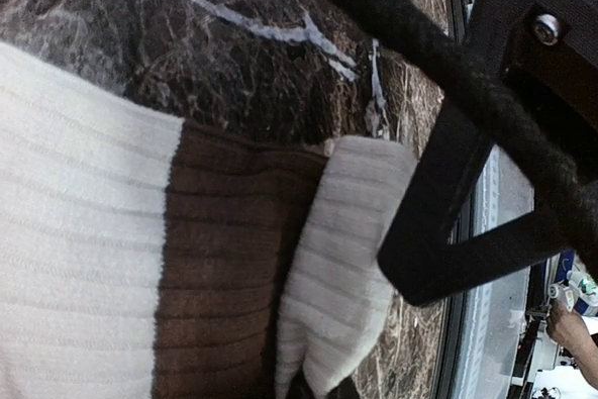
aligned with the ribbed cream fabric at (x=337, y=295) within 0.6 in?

nope

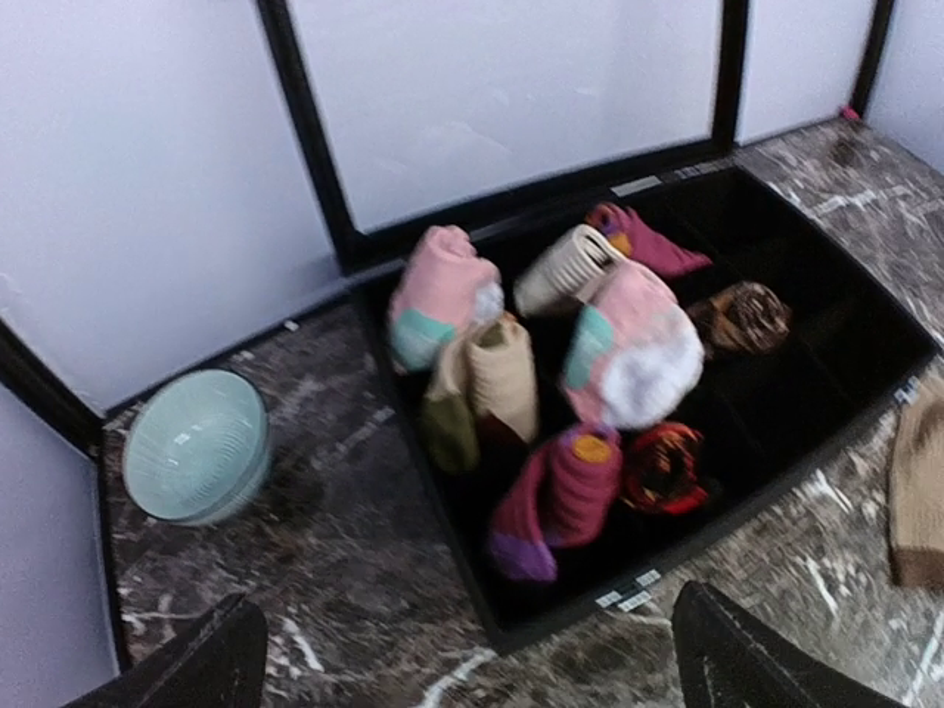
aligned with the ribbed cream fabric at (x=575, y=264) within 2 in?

nope

